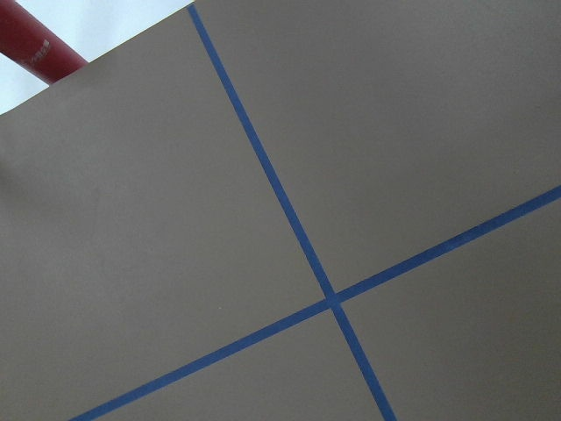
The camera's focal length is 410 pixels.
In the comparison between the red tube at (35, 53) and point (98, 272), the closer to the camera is point (98, 272).
